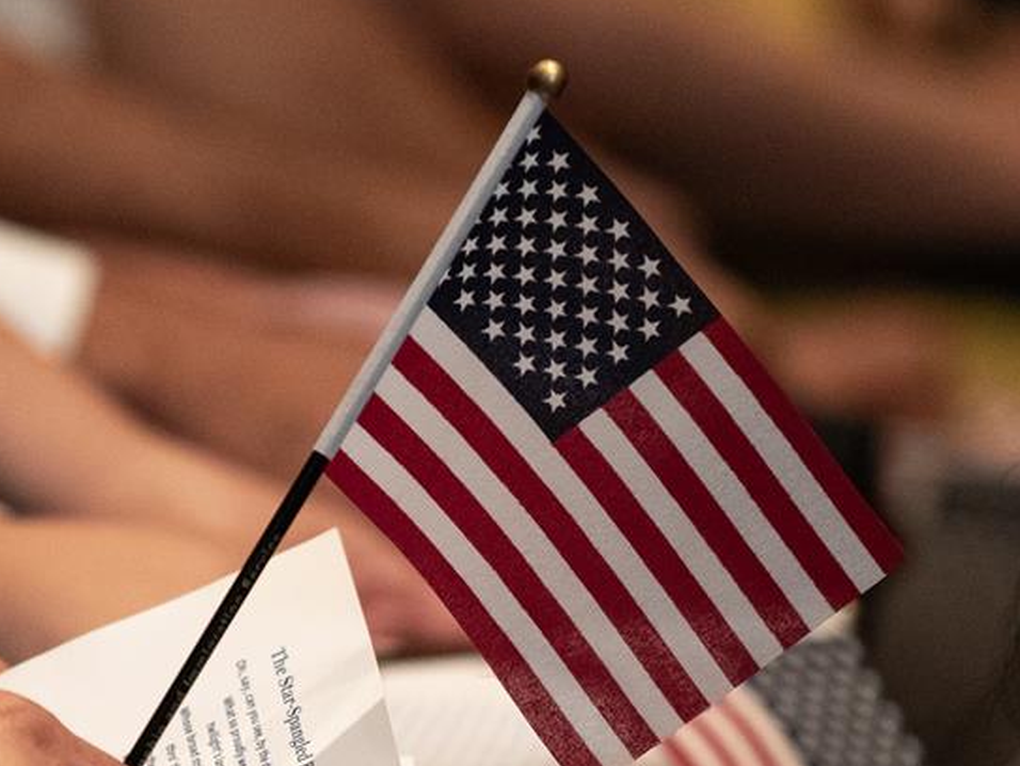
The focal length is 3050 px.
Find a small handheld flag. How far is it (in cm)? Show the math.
Location: (586, 463)
Edge pixels: (456, 215), (710, 701)
Apparent size = sqrt((710 - 456)^2 + (701 - 215)^2) = 548 px
Real size: about 14.3 cm
Distance from the camera = focal length * real size / apparent size = 3050 * 14.3 / 548 = 79.6 cm
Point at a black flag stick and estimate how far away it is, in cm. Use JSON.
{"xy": [352, 399], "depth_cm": 79.7}
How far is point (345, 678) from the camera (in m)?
0.79
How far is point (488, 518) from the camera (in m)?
0.80
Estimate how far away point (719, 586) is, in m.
0.80
